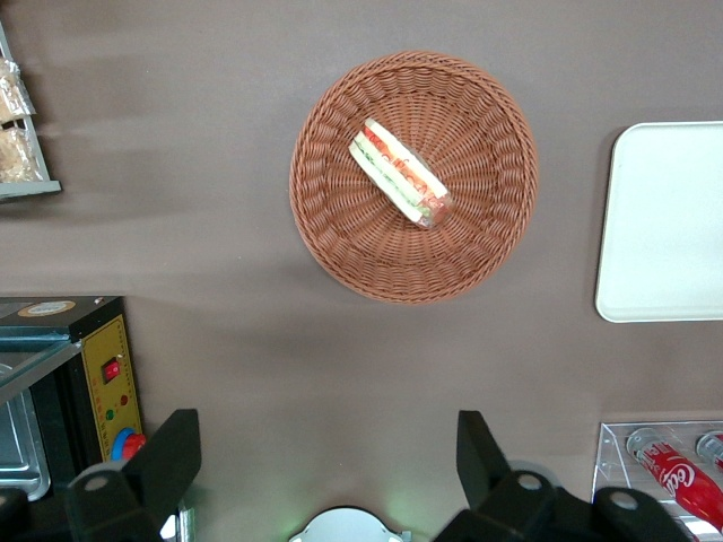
Is the basket near (340, 226) at a distance of less than 0.3 m from the tips of the gripper fingers? (Y/N)
N

How far sideways, vertically and forward or back is the sandwich near (401, 172) from the tool tip? Give it in meters.
0.054 to the right / 0.112 up / 0.334 forward

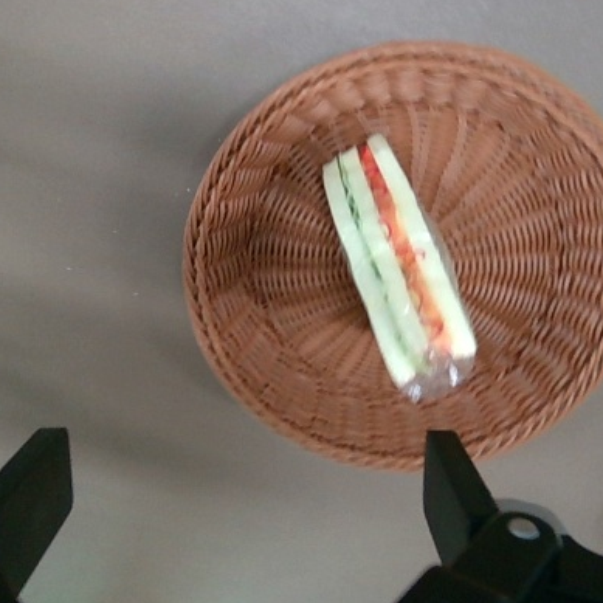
Is the sandwich near (399, 272) at a distance of less than 0.4 m from the tips of the gripper fingers? (Y/N)
Y

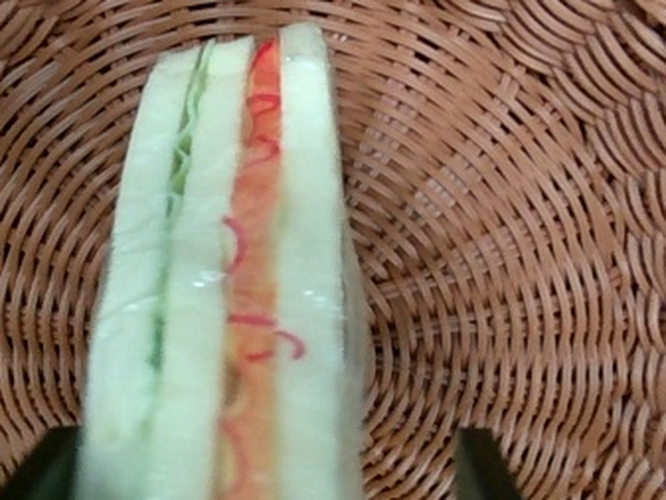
Is the basket near (585, 115) at a distance of less than 0.2 m from the tips of the gripper fingers? (Y/N)
Y

